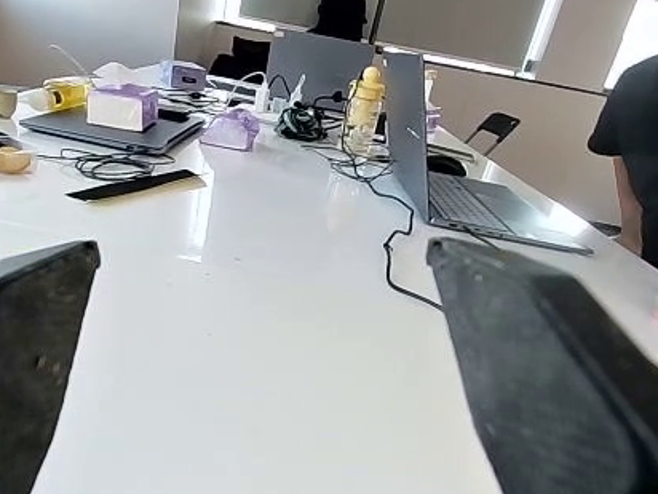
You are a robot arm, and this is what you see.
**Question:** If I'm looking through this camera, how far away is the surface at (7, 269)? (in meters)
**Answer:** 0.071 meters

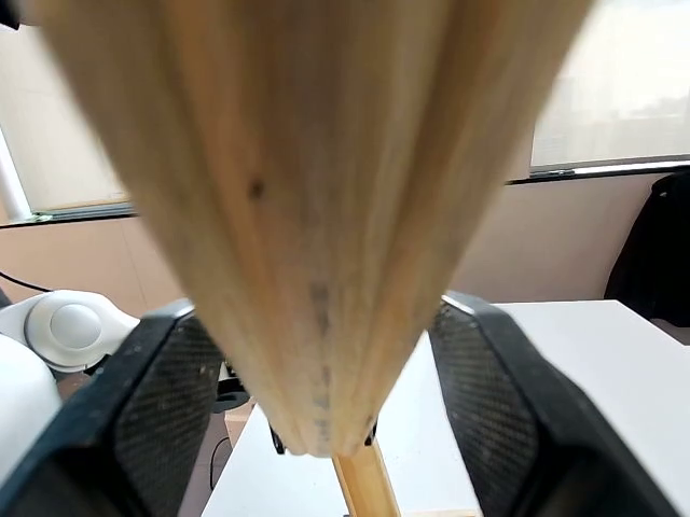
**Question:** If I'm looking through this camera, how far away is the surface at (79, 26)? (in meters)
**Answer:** 0.040 meters

